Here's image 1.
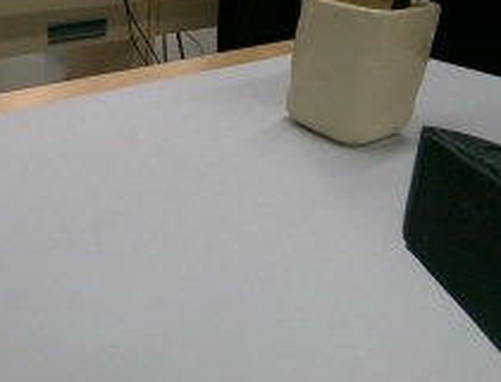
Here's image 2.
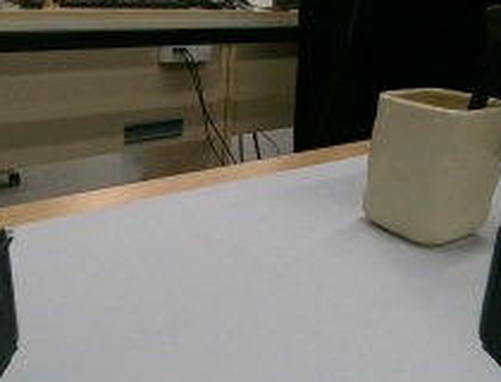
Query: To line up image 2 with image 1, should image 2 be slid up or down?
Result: up
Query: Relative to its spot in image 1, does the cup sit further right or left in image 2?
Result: right
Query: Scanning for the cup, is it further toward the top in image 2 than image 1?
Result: no
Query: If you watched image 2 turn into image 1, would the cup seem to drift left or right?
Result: left
